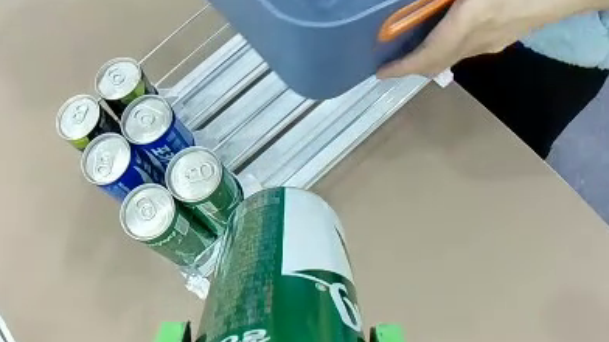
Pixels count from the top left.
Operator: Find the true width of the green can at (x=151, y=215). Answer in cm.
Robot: 4.5 cm.
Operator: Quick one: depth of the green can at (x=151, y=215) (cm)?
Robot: 47.8 cm.
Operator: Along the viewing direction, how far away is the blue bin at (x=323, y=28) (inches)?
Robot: 12.9 in.
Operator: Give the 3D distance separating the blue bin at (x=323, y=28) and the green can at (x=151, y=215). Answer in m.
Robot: 0.234 m.
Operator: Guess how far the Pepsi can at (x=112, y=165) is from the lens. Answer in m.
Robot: 0.502 m.
